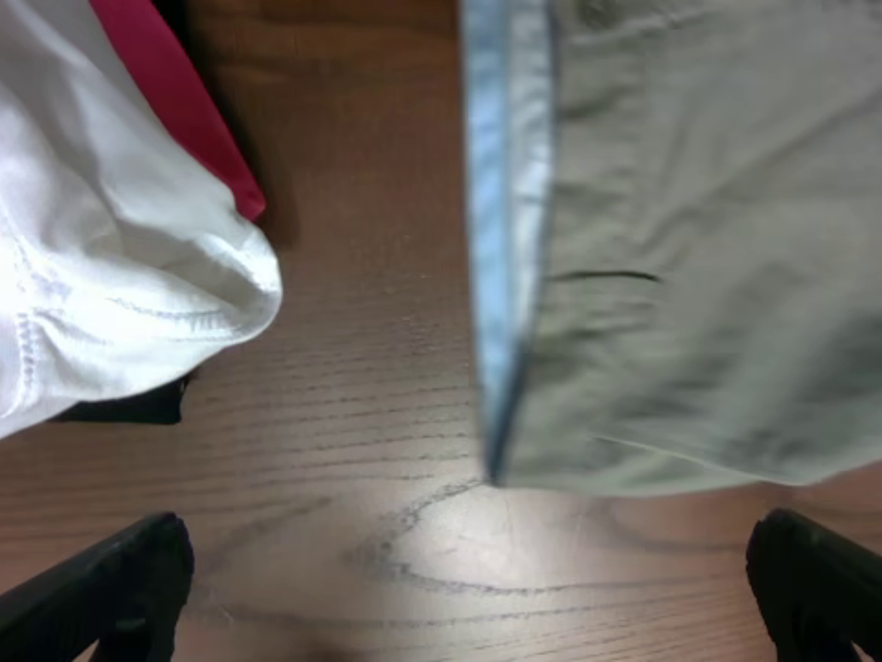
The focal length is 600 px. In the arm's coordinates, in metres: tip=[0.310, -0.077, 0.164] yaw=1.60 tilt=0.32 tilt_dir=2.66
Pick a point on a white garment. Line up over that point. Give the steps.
White garment: pixel (78, 267)
Spot straight below the gripper: (405, 337)
Gap right in the picture ≈ -0.086 m
Gap up in the picture ≈ 0.040 m
Picture right, in the arm's axes = (cos(yaw), sin(yaw)) = (cos(1.60), sin(1.60)) = (-0.029, 1.000)
Picture up, in the arm's axes = (-sin(yaw), cos(yaw)) = (-1.000, -0.029)
Move = gap right * picture right + gap up * picture up = -0.086 * (-0.029, 1.000) + 0.040 * (-1.000, -0.029) = (-0.038, -0.087) m
Goal = tip + move = (0.310, -0.077) + (-0.038, -0.087) = (0.272, -0.164) m
Distance to move = sqrt((-0.038)^2 + (-0.087)^2) = 0.095 m
Lined up already (within 0.02 m)? 0.095 >= 0.02, so no
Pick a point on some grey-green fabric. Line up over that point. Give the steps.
Grey-green fabric: pixel (796, 304)
Spot straight below the gripper: (405, 337)
Gap right in the picture ≈ 0.190 m
Gap up in the picture ≈ 0.013 m
Picture right, in the arm's axes = (cos(yaw), sin(yaw)) = (cos(1.60), sin(1.60)) = (-0.029, 1.000)
Picture up, in the arm's axes = (-sin(yaw), cos(yaw)) = (-1.000, -0.029)
Move = gap right * picture right + gap up * picture up = 0.190 * (-0.029, 1.000) + 0.013 * (-1.000, -0.029) = (-0.019, 0.190) m
Goal = tip + move = (0.310, -0.077) + (-0.019, 0.190) = (0.291, 0.113) m
Distance to move = sqrt((-0.019)^2 + 0.190^2) = 0.191 m
Lined up already (within 0.02 m)? 0.191 >= 0.02, so no
